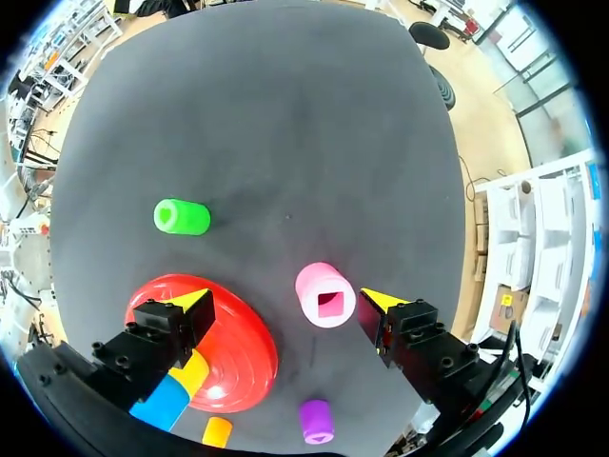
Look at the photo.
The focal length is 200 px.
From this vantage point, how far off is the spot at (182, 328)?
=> That's 6.4 centimeters.
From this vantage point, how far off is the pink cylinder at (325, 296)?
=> That's 12.1 centimeters.
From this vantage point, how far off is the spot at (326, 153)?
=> That's 17.4 centimeters.
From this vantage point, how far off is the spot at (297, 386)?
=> That's 16.1 centimeters.
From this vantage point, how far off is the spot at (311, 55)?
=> That's 18.2 centimeters.
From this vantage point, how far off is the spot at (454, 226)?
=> That's 17.1 centimeters.
